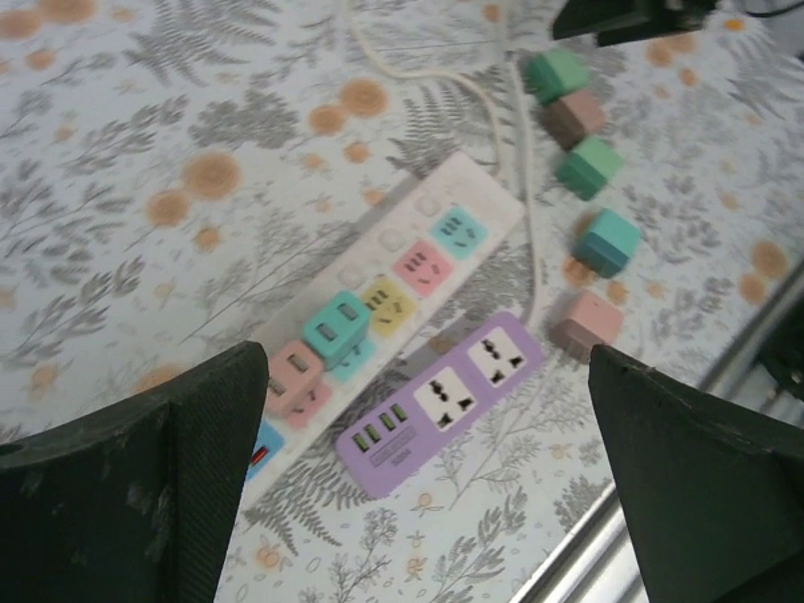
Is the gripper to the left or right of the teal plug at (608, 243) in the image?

Left.

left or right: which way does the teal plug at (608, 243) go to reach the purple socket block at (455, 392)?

Left.

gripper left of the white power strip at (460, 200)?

Yes.

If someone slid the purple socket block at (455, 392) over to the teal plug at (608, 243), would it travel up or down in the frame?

Up.

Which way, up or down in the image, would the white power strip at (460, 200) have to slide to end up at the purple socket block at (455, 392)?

Down.

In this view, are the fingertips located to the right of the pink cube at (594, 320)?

No.

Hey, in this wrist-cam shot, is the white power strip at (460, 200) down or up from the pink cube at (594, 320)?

Up.

